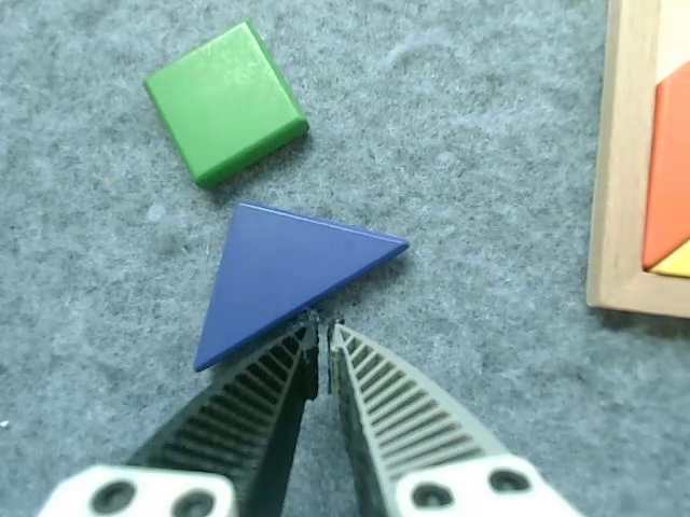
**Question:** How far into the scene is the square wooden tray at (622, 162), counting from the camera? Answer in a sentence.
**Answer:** That's 0.123m.

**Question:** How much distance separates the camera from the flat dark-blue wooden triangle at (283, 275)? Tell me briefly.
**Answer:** About 0.127m from the camera.

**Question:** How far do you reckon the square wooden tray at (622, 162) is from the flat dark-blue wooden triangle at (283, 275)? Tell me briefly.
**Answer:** Straight line: 0.091m.

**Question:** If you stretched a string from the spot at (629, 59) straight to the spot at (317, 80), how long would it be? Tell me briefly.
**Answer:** Just about 0.083m.

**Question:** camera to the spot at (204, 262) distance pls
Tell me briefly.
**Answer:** Around 0.139m.

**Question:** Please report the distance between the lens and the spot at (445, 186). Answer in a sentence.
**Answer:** I'd say 0.135m.

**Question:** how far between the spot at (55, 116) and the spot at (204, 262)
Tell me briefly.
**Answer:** 0.066m or so.

